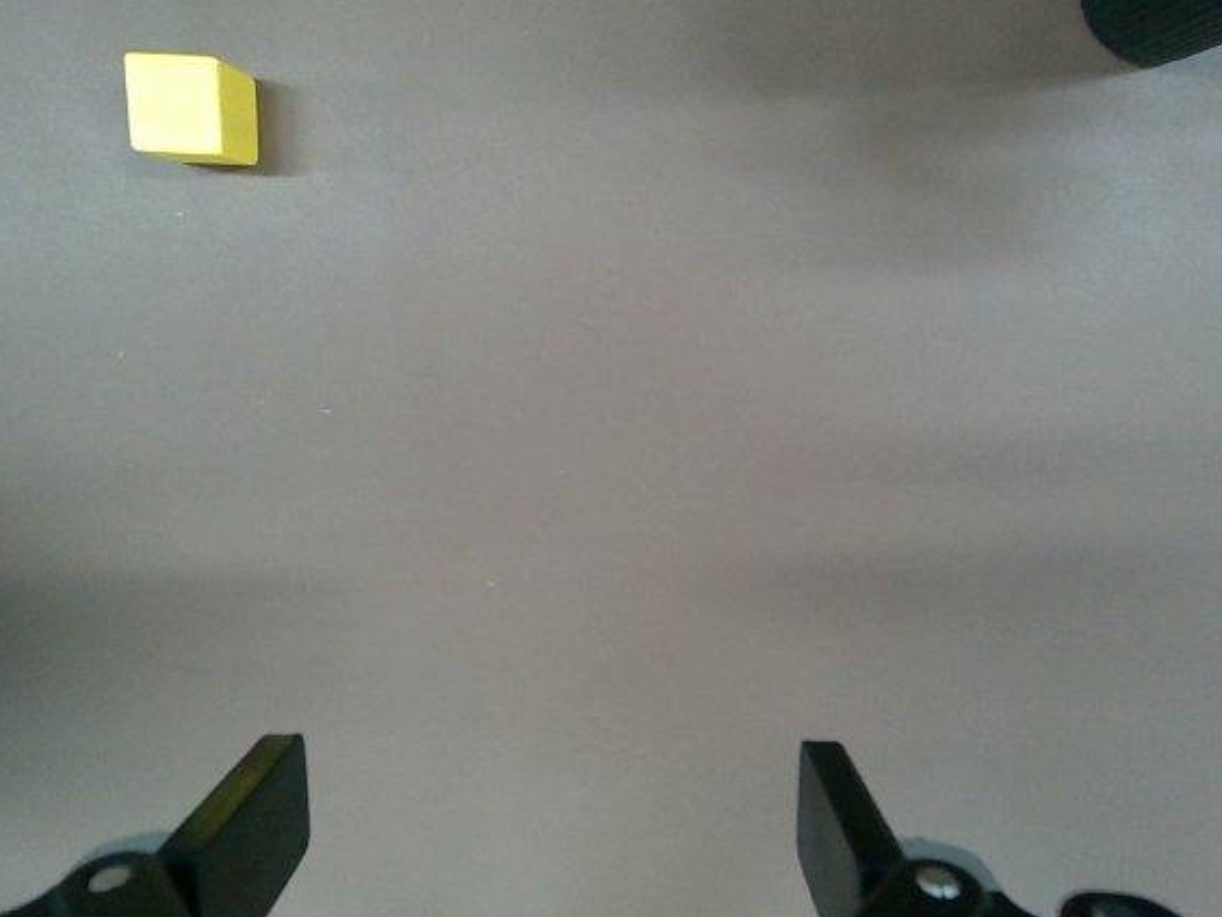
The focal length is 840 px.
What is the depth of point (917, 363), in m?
0.522
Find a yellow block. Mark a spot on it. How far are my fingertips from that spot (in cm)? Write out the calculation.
Where the fingertips would meet: pixel (561, 761), depth ≈ 16.4 cm
Yellow block: pixel (193, 111), depth ≈ 43.7 cm
Forward = object depth − fingertip depth = 43.7 − 16.4 = 27.3 cm
Right of the fingertips ≈ -21.2 cm
Down from the fingertips ≈ -24.1 cm
Distance = √(forward² + right² + down²) = √(27.3² + (-21.2)² + (-24.1)²) = 42.1 cm
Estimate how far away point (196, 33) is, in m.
0.479
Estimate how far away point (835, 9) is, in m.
0.477
